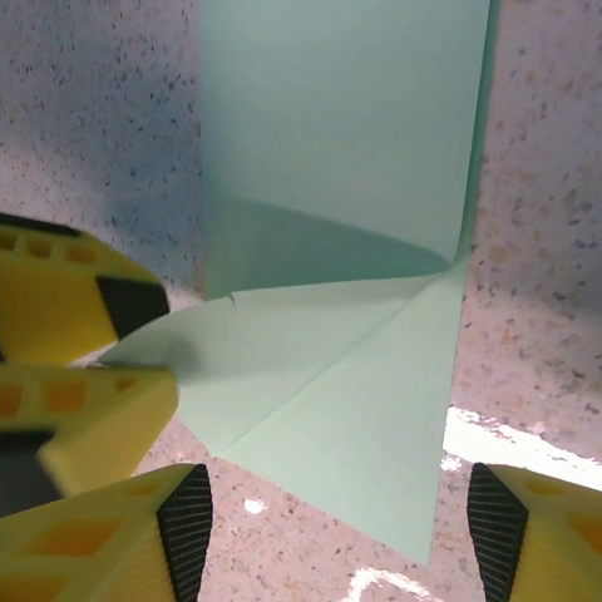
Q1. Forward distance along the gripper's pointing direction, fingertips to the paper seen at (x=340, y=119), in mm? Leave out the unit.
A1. 73

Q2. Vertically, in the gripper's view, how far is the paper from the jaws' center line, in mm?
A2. 59 up

